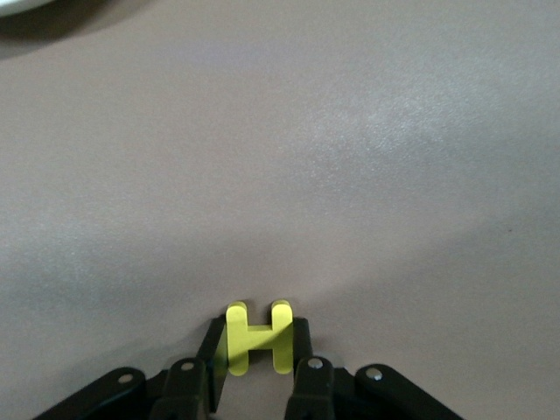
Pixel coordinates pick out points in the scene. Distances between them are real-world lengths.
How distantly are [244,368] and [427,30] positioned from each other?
0.587ft

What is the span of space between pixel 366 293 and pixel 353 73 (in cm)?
10.5

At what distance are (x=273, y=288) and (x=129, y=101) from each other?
0.108m

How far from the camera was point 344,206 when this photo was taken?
160 millimetres

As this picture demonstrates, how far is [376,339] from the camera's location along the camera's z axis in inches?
6.37

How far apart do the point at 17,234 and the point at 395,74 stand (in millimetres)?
189

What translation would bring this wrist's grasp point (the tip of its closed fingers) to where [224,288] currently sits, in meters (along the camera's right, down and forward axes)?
(-0.016, -0.024, -0.006)

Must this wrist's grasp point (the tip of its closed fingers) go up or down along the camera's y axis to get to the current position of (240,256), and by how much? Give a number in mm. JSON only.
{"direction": "up", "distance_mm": 39}

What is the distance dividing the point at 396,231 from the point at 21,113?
0.180 meters

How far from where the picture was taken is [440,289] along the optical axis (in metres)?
0.163

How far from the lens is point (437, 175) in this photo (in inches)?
6.37

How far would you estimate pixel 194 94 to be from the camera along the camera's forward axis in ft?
0.508

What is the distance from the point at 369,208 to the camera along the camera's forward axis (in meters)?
0.160

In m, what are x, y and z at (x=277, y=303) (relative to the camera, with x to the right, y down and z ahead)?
(-0.002, 0.042, 0.153)

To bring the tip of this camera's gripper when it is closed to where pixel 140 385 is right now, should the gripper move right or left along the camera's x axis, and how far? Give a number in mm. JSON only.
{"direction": "left", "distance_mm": 34}

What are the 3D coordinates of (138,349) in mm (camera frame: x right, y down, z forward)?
(-66, 64, 156)

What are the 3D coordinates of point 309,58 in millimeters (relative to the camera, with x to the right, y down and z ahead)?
(13, -72, 157)

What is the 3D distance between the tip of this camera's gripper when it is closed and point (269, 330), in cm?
1.7

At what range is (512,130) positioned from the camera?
6.43 inches

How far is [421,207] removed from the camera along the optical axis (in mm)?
162

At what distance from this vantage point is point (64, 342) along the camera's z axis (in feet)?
0.506

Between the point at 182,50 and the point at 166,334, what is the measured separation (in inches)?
5.17
